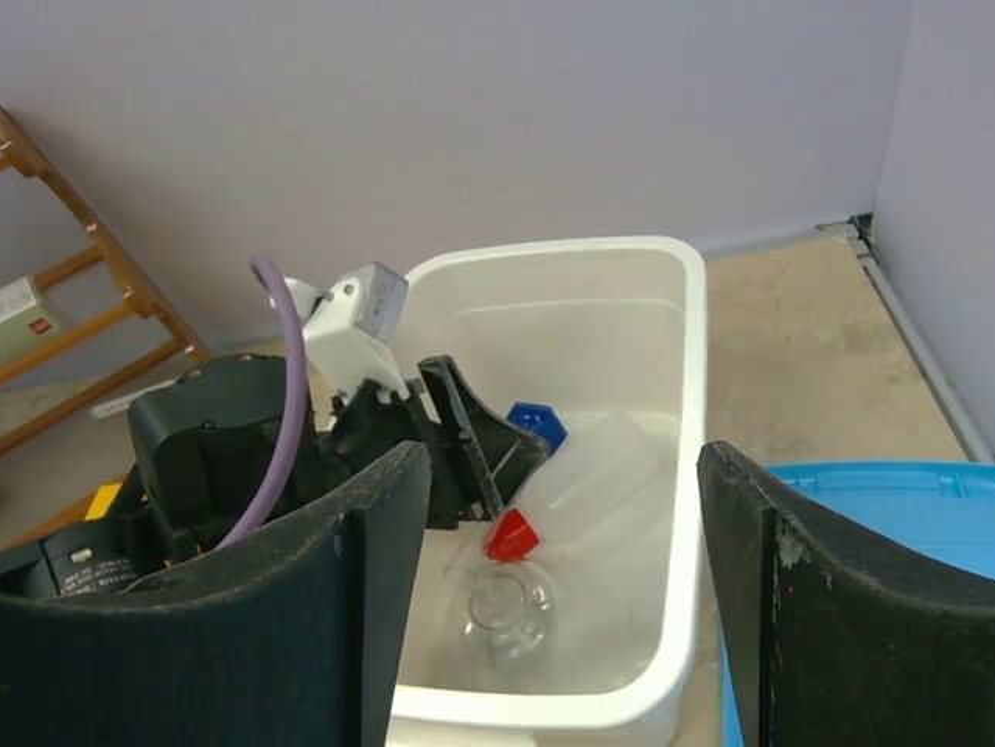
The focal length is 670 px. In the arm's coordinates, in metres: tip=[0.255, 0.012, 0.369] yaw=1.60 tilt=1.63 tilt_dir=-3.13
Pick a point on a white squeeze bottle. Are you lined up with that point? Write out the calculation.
White squeeze bottle: pixel (600, 466)
Spot straight below the gripper: (654, 705)
Error right in the image ≈ -0.038 m
Error up in the image ≈ 0.214 m
Image right, in the arm's axes = (cos(yaw), sin(yaw)) = (cos(1.60), sin(1.60)) = (-0.029, 1.000)
Image up, in the arm's axes = (-sin(yaw), cos(yaw)) = (-1.000, -0.029)
Move = error right · image right + error up · image up = -0.038 · (-0.029, 1.000) + 0.214 · (-1.000, -0.029) = (-0.213, -0.044) m
New position = tip + move = (0.255, 0.012) + (-0.213, -0.044) = (0.042, -0.032) m
Length of the move = √((-0.213)² + (-0.044)²) = 0.217 m
Lined up (within 0.02 m)? 0.217 ≥ 0.02, so no
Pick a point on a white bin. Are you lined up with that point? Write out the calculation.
White bin: pixel (565, 319)
Spot straight below the gripper: (654, 705)
Error right in the image ≈ -0.052 m
Error up in the image ≈ 0.312 m
Image right, in the arm's axes = (cos(yaw), sin(yaw)) = (cos(1.60), sin(1.60)) = (-0.029, 1.000)
Image up, in the arm's axes = (-sin(yaw), cos(yaw)) = (-1.000, -0.029)
Move = error right · image right + error up · image up = -0.052 · (-0.029, 1.000) + 0.312 · (-1.000, -0.029) = (-0.310, -0.061) m
New position = tip + move = (0.255, 0.012) + (-0.310, -0.061) = (-0.055, -0.049) m
Length of the move = √((-0.310)² + (-0.061)²) = 0.316 m
Lined up (within 0.02 m)? 0.316 ≥ 0.02, so no
